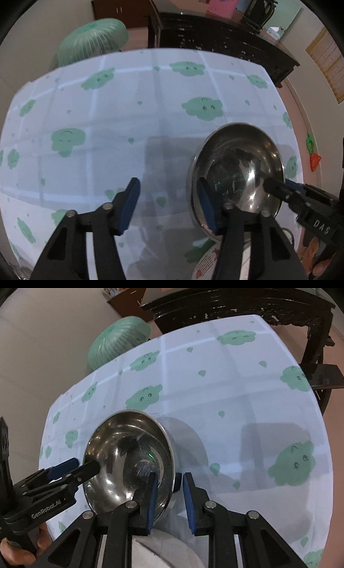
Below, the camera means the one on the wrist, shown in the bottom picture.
<question>For this image, is the camera closer to the white bowl seen at 167,556 or not, when compared with the steel bowl seen at 130,458?</question>
<answer>Yes.</answer>
<question>Could you estimate how far point 234,347 is from the camera?</question>
<answer>18.4 cm.</answer>
<question>Give me the direct distance from point 234,347 to the steel bowl seen at 130,458.</question>
<answer>21.9 cm.</answer>
